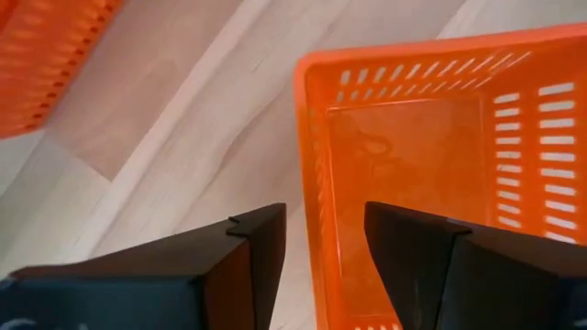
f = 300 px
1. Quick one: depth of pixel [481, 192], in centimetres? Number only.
17.4
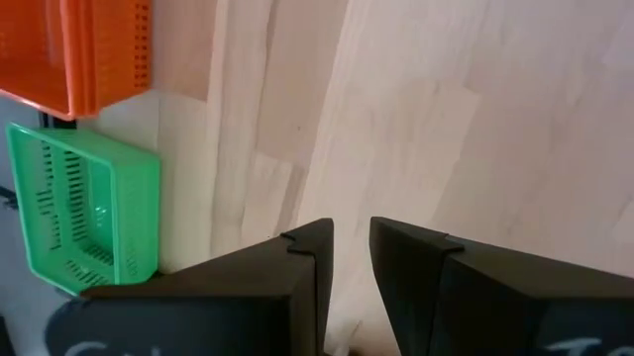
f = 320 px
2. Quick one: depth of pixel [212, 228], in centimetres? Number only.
27.9
